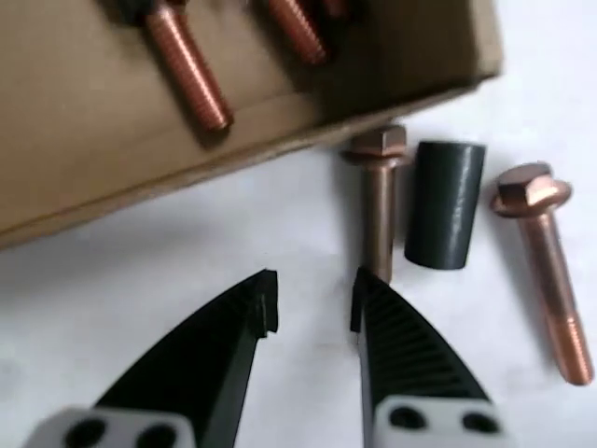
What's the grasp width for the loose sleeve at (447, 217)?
1.7cm

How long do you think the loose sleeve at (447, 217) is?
3.5cm

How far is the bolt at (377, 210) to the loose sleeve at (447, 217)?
1.9cm

